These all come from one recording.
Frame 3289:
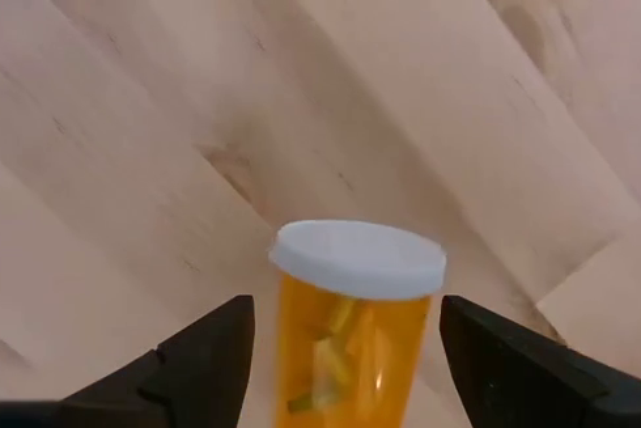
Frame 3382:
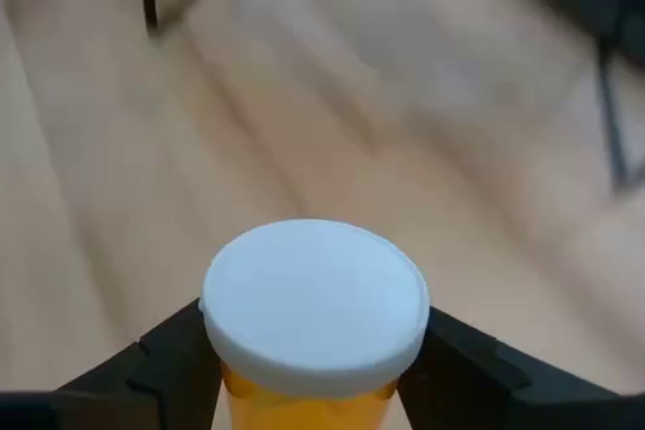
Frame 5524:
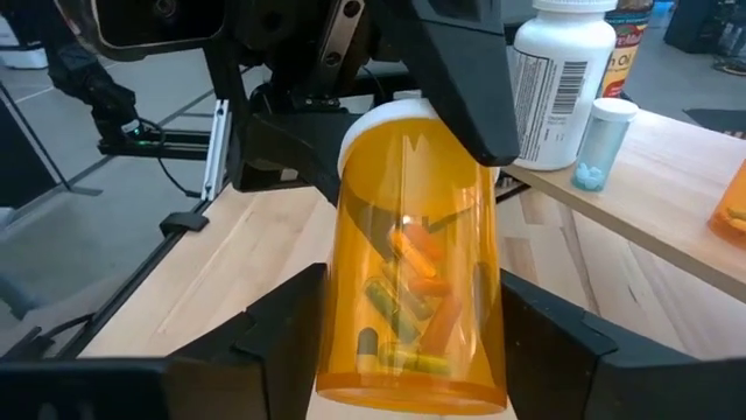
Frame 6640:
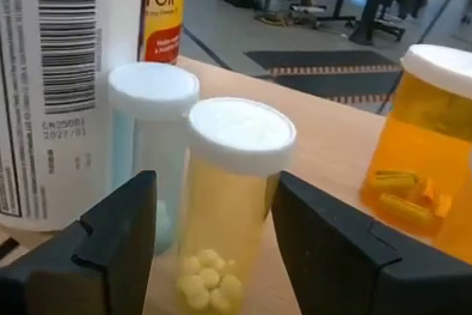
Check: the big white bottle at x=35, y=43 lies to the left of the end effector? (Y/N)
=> Y
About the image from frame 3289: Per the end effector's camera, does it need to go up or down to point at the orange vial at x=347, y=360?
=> Down, in its own frame.
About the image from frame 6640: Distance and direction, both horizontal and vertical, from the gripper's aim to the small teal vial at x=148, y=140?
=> Correction is 2 centimeters left and 1 centimeter up.
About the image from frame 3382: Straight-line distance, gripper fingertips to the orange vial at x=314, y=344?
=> Roughly 3 centimeters.
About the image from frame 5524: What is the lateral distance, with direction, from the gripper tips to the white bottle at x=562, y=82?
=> It comes to 12 centimeters right.
